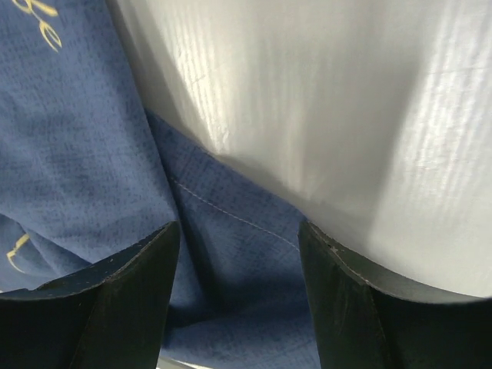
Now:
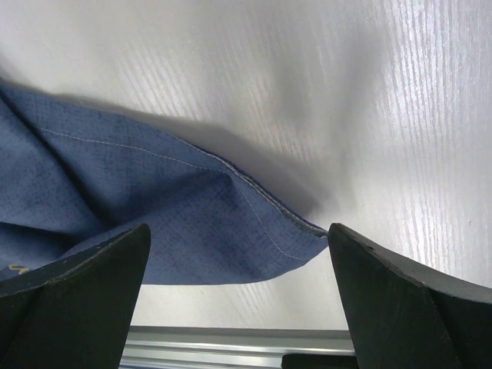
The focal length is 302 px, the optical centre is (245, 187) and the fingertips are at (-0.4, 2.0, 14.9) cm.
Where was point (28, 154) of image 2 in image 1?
[163, 216]
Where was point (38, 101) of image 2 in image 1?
[193, 155]
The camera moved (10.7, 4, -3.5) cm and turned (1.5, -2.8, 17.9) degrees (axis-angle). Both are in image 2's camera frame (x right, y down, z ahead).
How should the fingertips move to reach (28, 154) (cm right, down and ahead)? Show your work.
Same point in image 1: (163, 216)
Lens distortion: small
Corrected for the turn = (163, 216) rotated by (-1.5, 2.8, -17.9) degrees = (192, 245)
Shift in x = 192 − 28 = 164 px
Pixels from centre = 192 − 245 = -53 px
Depth = (focal length × move right − pixels from centre × move ahead) ÷ shift = (302 × 10.7 − (-53) × (-3.5)) ÷ 164 = (3231.4 − 185.5) ÷ 164 = 3045.9 ÷ 164 = 18.6 cm
Right of the camera ≈ -13.6 cm
Down from the camera ≈ -2.0 cm
From the fingertips = (right, down, depth) − fingertips = (-13.6, -2.0, 18.6) − (-0.4, 2.0, 14.9) = (-13.2, -4.0, 3.7) cm
If I closed now, would that point be between the fingertips? no
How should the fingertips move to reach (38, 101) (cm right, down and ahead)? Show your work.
Same point in image 1: (193, 155)
Lens distortion: small
Corrected for the turn = (193, 155) rotated by (-1.5, 2.8, -17.9) degrees = (202, 178)
Shift in x = 202 − 38 = 164 px
Pixels from centre = 202 − 245 = -43 px
Depth = (focal length × move right − pixels from centre × move ahead) ÷ shift = (302 × 10.7 − (-43) × (-3.5)) ÷ 164 = (3231.4 − 150.5) ÷ 164 = 3080.9 ÷ 164 = 18.8 cm
Right of the camera ≈ -13.1 cm
Down from the camera ≈ -5.4 cm
From the fingertips = (right, down, depth) − fingertips = (-13.1, -5.4, 18.8) − (-0.4, 2.0, 14.9) = (-12.7, -7.4, 3.9) cm
If I closed now, would that point be between the fingertips? no
